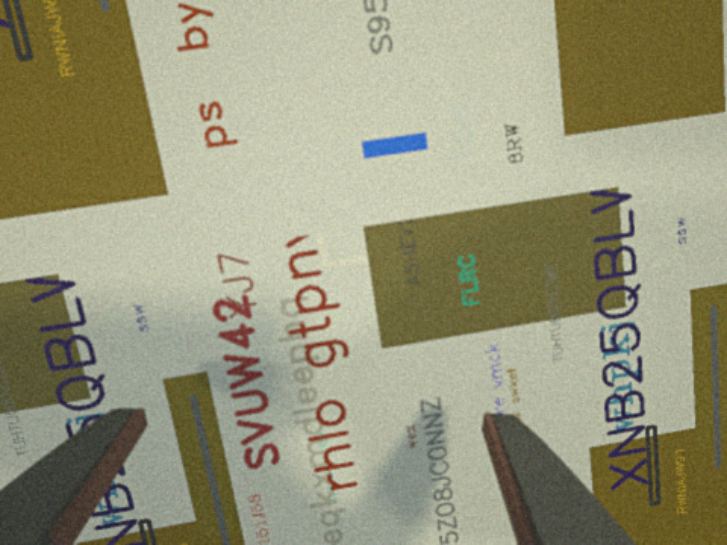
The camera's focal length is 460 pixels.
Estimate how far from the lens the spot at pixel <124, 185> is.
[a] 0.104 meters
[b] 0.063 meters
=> a
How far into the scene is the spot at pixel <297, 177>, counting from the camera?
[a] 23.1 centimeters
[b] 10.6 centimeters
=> b
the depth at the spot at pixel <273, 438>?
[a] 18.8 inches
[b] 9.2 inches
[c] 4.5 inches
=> c
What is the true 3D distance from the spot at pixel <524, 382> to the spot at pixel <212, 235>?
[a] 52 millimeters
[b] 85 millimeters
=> b
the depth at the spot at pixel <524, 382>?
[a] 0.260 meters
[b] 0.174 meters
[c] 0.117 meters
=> c
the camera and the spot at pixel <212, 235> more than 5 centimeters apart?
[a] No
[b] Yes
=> b
